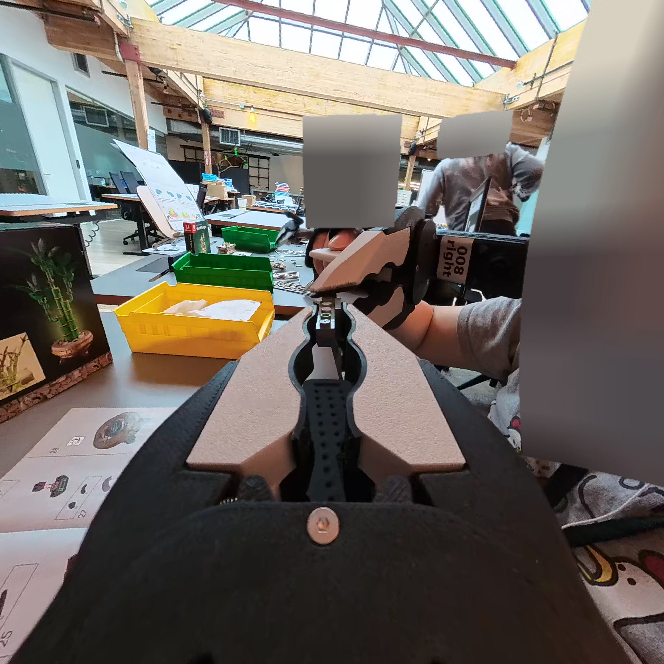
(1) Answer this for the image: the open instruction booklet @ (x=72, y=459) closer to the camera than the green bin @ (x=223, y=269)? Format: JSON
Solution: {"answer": true}
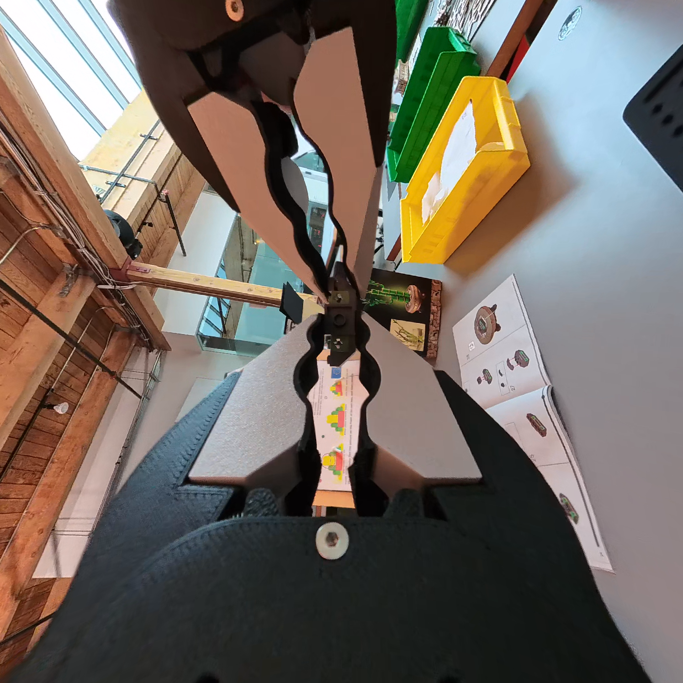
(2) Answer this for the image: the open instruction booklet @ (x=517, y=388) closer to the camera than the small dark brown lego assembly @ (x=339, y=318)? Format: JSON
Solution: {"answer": false}
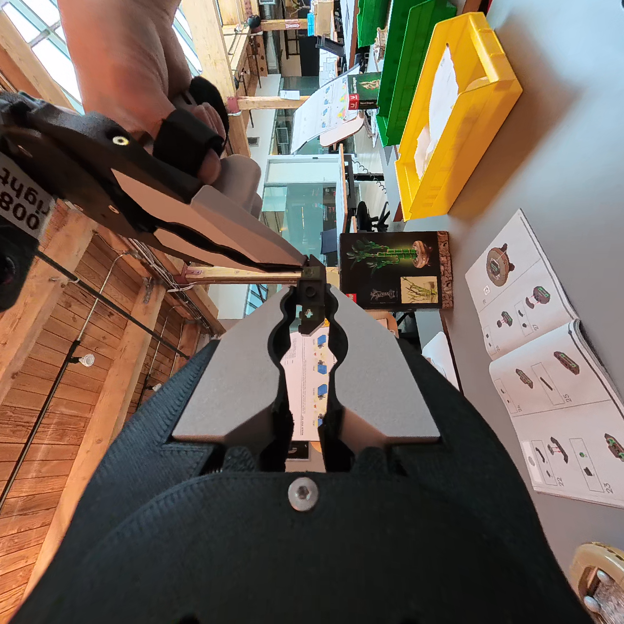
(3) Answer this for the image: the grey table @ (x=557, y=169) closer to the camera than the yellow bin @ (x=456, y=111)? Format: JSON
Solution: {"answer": true}
